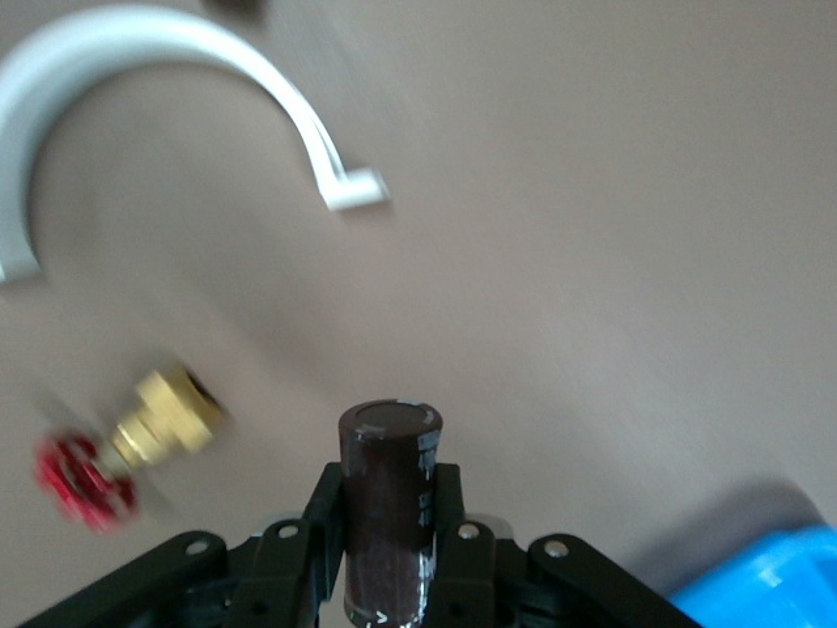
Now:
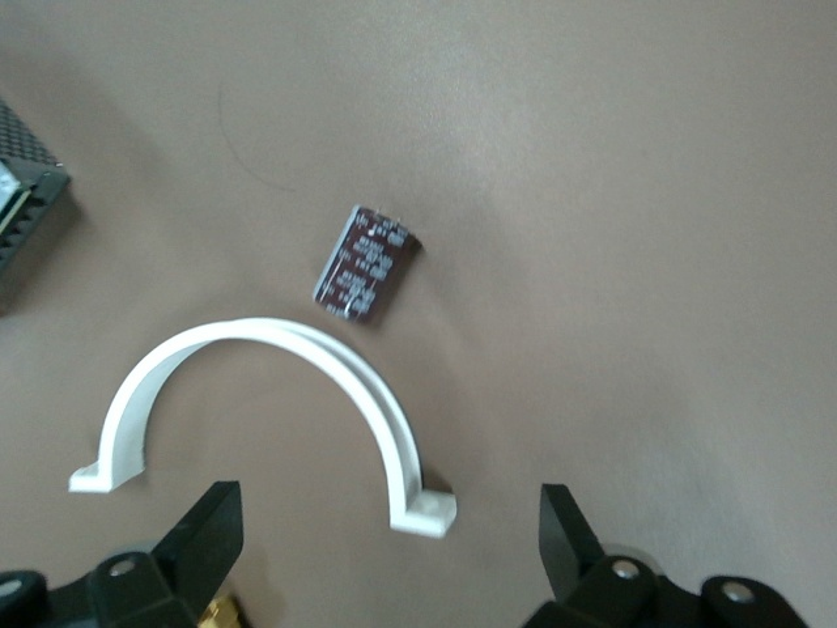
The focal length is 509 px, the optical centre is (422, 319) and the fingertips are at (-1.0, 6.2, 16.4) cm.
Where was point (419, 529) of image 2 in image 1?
[355, 195]
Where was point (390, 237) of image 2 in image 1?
out of view
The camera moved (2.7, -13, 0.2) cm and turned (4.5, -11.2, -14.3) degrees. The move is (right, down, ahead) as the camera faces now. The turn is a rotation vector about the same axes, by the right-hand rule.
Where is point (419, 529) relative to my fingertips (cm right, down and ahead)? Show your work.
Match in image 1: (355, 195)
Lens distortion: small
Without the rotation = (355, 195) rotated by (-4.5, 11.2, 14.3) degrees = (481, 236)
Shift in y = 236 - 529 = -293 px
Pixels from centre = 236 - 319 = -83 px
Depth = (focal length * move down - pixels from centre * move ahead) / shift = (509 * (-13) - (-83) * 0.2) / (-293) = (-6617 - (-16.6)) / (-293) = -6600.4 / (-293) = 22.5 cm
Right of the camera = (x - centre x) * depth / focal length = (419 - 422) * 22.5 / 509 = -0.1 cm
Down from the camera = (y - centre y) * depth / focal length = (529 - 319) * 22.5 / 509 = 9.3 cm
From the fingertips = (right, down, depth) - fingertips = (-0.1, 9.3, 22.5) - (-1.0, 6.2, 16.4) = (0.9, 3.1, 6.1) cm
Between the fingers? no
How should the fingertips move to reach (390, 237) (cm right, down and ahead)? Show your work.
Match in image 1: out of view, so can't triangulate
Depth: about 21.3 cm
Right of the camera = (x - centre x) * depth / focal length = (390 - 422) * 21.3 / 509 = -1.3 cm
Down from the camera = (y - centre y) * depth / focal length = (237 - 319) * 21.3 / 509 = -3.4 cm
From the fingertips = (right, down, depth) - fingertips = (-1.3, -3.4, 21.3) - (-1.0, 6.2, 16.4) = (-0.3, -9.6, 4.9) cm
Between the fingers? no
